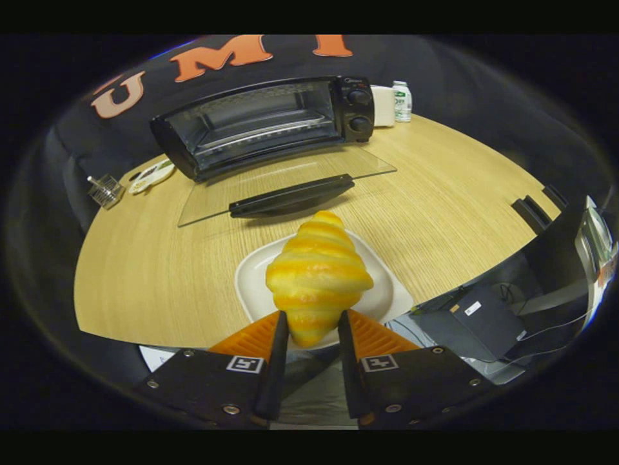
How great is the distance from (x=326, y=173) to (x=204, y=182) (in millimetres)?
230

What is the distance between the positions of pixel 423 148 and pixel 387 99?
19.7cm

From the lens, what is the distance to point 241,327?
0.188 meters

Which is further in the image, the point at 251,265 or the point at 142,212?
the point at 142,212

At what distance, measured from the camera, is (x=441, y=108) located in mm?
692

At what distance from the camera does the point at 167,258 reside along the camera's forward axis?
0.852ft

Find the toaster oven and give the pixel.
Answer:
(269, 123)

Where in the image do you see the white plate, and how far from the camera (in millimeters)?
(256, 284), 214 millimeters

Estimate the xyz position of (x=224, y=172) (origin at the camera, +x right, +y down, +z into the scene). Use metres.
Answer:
(-0.155, -0.127, 0.350)

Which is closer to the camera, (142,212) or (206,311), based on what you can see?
(206,311)

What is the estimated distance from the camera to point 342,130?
12.95 inches

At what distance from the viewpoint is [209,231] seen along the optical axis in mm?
274

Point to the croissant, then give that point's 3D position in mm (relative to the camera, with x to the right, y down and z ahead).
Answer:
(318, 274), at (5, 29, 123)

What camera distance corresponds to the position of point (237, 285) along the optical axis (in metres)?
0.203

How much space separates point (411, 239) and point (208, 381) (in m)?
0.234

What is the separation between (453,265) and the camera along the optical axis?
192mm

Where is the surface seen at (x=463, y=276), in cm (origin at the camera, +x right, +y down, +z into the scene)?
(16.9, 5.4, 18.2)

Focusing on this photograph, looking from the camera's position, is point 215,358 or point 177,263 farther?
point 177,263

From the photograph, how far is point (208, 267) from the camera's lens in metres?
0.239

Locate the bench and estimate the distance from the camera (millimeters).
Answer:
(153, 258), 266 millimeters

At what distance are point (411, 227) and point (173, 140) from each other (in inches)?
15.02
